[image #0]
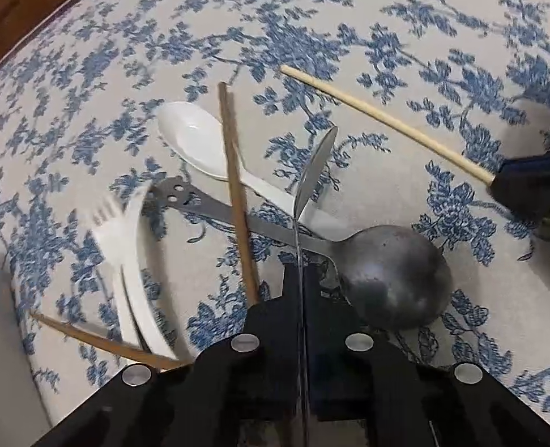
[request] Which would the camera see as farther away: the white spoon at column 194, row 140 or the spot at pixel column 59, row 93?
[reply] The spot at pixel column 59, row 93.
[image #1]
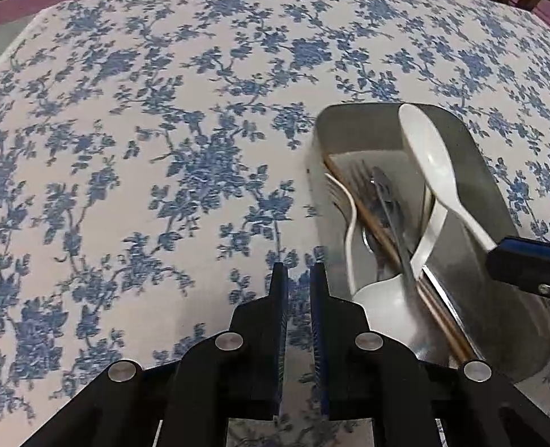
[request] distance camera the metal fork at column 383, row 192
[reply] 0.249 metres.
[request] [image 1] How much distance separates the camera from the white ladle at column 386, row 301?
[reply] 0.196 metres.
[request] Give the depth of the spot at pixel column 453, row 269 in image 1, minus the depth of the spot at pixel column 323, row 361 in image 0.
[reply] 0.149 metres.
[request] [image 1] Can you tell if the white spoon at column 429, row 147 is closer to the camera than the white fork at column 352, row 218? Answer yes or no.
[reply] Yes.
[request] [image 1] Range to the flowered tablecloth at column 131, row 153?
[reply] 0.281 metres.
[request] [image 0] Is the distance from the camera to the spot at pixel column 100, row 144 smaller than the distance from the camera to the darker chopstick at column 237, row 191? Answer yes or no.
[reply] No.
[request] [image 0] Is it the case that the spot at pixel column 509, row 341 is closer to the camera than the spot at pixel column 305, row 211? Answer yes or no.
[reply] Yes.
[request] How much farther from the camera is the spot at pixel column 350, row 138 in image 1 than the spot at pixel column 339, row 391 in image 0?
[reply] 0.190 metres.
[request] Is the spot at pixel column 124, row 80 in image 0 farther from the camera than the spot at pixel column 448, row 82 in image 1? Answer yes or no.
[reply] No.
